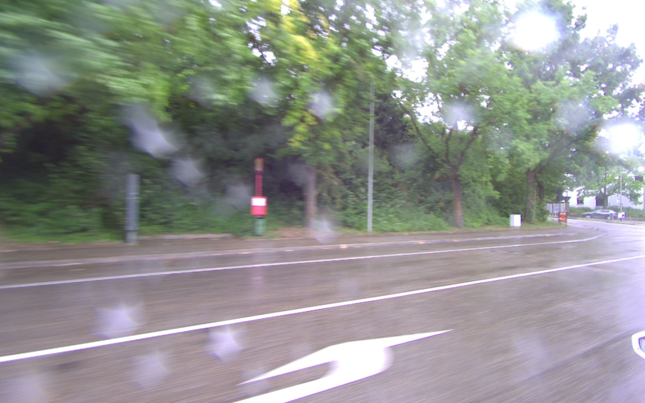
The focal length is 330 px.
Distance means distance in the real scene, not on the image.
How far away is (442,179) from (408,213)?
671 centimetres

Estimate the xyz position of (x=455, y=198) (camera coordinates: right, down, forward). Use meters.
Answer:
(8.64, -0.18, 21.64)

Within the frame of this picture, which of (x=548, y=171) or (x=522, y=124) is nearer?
(x=522, y=124)

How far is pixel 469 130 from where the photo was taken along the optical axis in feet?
76.6

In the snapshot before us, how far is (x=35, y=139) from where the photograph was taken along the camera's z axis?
56.3 feet

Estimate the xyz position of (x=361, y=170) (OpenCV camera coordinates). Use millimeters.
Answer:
(2821, -2112, 24109)

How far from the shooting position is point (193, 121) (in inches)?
789

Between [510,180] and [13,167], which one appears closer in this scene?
[13,167]

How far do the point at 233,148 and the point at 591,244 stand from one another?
16362 millimetres

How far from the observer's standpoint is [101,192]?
13.8 m

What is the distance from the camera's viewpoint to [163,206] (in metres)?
14.4

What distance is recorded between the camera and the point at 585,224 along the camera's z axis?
96.5ft

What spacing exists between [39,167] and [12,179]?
4.65ft

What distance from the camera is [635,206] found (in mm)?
58128

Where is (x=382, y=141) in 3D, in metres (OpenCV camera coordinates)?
(5.26, -5.04, 29.28)

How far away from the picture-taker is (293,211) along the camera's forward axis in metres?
16.2

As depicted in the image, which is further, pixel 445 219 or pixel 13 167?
pixel 445 219

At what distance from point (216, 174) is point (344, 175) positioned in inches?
323

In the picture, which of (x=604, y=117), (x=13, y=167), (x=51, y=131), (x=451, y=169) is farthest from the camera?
(x=604, y=117)

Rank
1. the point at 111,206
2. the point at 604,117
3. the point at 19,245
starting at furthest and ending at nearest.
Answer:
1. the point at 604,117
2. the point at 111,206
3. the point at 19,245

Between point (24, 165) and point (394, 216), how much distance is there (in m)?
18.1

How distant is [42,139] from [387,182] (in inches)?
782

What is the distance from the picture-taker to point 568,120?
969 inches
